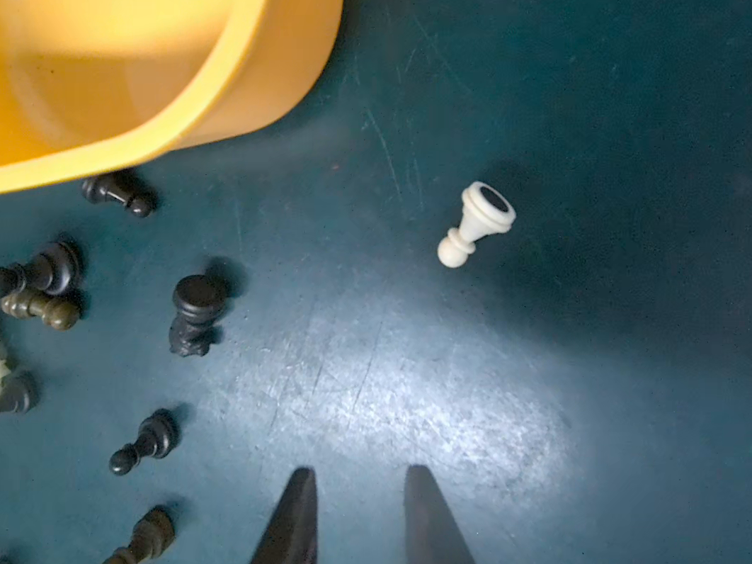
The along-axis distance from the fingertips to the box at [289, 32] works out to 5.3 cm.
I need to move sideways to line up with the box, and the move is 1.3 cm left.
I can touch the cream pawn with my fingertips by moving 3.6 cm right, 2.9 cm up and 6.1 cm forward.
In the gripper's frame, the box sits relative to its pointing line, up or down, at 7.7 cm up.
